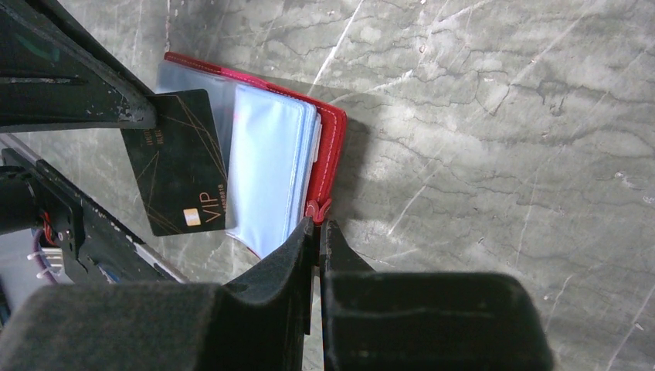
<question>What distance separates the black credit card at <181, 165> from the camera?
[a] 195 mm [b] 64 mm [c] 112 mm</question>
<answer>[a]</answer>
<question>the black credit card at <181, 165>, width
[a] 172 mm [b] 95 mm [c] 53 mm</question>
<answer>[c]</answer>
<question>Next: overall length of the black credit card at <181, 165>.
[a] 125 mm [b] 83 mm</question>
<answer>[b]</answer>
